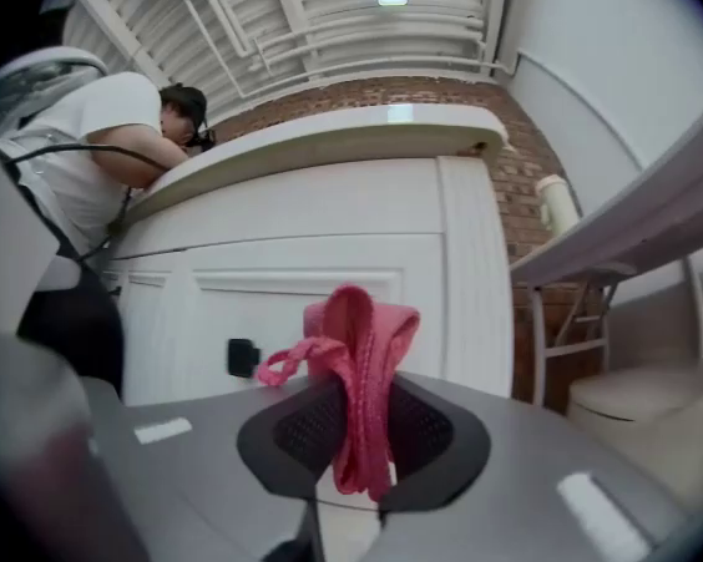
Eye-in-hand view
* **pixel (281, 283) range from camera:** 0.157 m
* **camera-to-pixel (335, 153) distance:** 0.174 m
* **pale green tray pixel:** not found
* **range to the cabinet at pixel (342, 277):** 0.145 m
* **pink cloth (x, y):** (357, 369)
